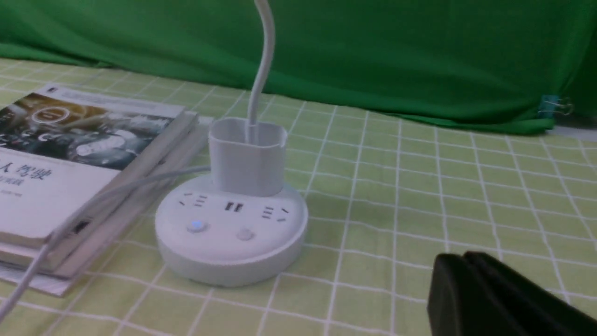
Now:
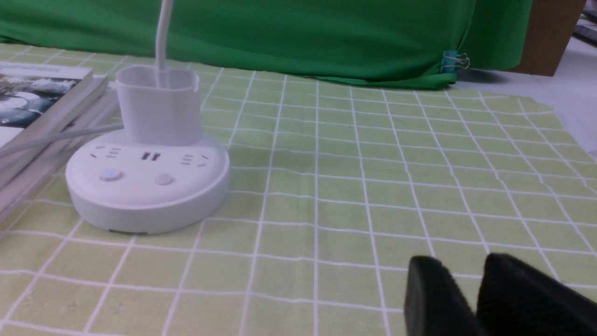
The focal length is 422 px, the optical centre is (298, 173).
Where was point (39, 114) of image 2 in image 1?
[134, 155]
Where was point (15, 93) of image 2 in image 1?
[114, 131]
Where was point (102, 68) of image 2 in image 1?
[192, 100]
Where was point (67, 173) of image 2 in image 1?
[156, 218]
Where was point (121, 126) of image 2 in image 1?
[208, 168]
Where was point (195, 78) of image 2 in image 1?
[283, 133]
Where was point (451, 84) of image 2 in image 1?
[548, 129]
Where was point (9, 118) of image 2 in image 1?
[108, 158]
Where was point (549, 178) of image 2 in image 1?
out of view
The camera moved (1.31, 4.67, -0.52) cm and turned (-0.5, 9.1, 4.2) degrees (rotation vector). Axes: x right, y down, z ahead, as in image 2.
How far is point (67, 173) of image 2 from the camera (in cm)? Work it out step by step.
Match in image 1: (156, 218)
Lens distortion: small
Corrected for the turn = (156, 218) rotated by (0.5, -9.1, -4.2) degrees = (81, 231)
Disparity in y = 231 - 173 = 58 px
Pixels from centre = 231 - 173 = 58 px
Depth = (focal length × move down - pixels from centre × move ahead) / disparity = (422 × 4.67 - 58 × (-0.52)) / 58 = (1970.74 - (-30.16)) / 58 = 2000.9 / 58 = 34.5 cm
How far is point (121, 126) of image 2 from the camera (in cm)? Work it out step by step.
Match in image 1: (208, 168)
Lens distortion: small
Corrected for the turn = (208, 168) rotated by (0.5, -9.1, -4.2) degrees = (135, 173)
Disparity in y = 173 - 126 = 47 px
Pixels from centre = 173 - 173 = 0 px
Depth = (focal length × move down - pixels from centre × move ahead) / disparity = (422 × 4.67 - 0 × (-0.52)) / 47 = (1970.74 - 0) / 47 = 1970.74 / 47 = 41.9 cm
